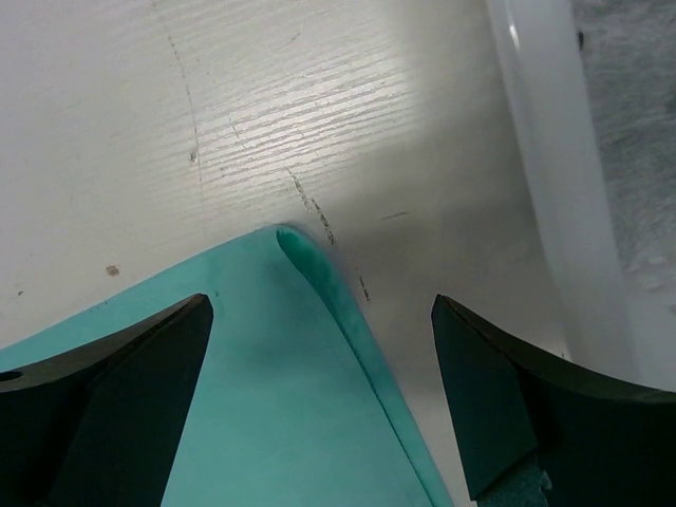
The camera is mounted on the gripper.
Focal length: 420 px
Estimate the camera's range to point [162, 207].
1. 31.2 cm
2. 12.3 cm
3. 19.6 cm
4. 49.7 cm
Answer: 3.
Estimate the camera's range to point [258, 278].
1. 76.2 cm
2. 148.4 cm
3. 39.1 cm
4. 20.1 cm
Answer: 4.
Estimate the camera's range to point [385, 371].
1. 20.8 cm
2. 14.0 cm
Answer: 1.
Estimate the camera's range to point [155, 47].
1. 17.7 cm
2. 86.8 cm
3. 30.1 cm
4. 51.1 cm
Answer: 1.
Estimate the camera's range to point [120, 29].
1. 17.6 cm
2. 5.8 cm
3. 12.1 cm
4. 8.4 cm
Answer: 1.
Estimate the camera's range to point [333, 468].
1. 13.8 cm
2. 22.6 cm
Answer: 2.
